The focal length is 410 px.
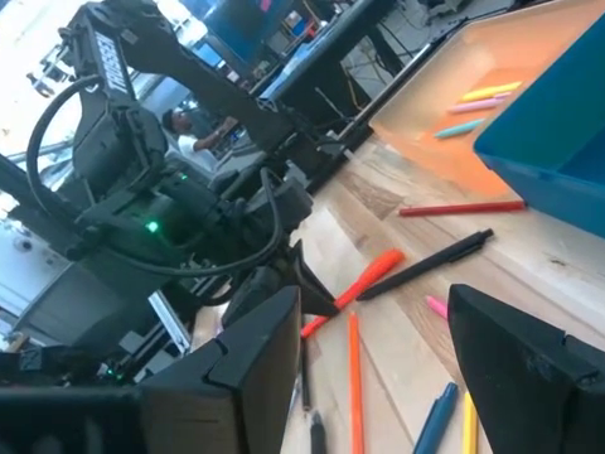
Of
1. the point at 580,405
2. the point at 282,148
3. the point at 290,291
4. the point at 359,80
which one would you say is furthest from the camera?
the point at 359,80

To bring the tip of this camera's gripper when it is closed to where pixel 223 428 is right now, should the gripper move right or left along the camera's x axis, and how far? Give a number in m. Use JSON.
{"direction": "left", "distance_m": 0.030}

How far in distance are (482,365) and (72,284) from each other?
1974 mm

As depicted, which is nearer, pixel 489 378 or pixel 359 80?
pixel 489 378

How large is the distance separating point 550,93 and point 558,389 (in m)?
0.288

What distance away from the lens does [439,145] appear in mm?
506

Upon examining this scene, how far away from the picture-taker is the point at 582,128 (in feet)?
0.970

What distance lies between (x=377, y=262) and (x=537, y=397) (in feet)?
1.167

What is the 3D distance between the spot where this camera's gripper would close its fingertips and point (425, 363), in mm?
207

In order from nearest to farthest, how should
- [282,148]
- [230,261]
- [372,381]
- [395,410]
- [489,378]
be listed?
[489,378]
[395,410]
[372,381]
[230,261]
[282,148]

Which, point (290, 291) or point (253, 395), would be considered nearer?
point (253, 395)

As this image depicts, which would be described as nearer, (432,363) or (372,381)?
(432,363)

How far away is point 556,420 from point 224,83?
2.050ft

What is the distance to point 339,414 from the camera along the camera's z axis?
1.042 ft

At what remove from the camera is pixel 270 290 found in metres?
0.325

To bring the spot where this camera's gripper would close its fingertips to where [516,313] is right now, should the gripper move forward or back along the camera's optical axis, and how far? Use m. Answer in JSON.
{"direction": "back", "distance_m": 0.026}

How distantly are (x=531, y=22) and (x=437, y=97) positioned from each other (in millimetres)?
155

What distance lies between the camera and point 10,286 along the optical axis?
3.036 m

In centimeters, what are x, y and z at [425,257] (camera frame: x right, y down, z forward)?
(11.4, 2.9, 37.2)

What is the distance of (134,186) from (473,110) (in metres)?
0.400

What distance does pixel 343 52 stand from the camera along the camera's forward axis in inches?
44.27

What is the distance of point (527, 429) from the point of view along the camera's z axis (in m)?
0.067

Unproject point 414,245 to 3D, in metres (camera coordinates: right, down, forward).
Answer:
(0.112, 0.018, 0.401)

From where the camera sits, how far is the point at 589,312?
21.9 cm

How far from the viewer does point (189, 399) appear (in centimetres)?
4.5

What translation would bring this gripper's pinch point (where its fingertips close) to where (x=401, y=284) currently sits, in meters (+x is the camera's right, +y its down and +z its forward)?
(0.072, 0.034, 0.264)

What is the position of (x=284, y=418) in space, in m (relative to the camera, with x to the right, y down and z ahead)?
(-0.004, 0.040, 0.085)
